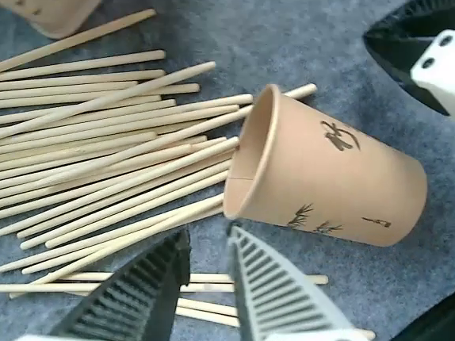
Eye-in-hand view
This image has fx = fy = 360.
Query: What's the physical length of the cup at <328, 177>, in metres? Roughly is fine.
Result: 0.10 m.
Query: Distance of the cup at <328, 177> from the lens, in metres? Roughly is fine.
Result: 0.17 m.
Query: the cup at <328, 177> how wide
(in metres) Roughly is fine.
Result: 0.06 m.
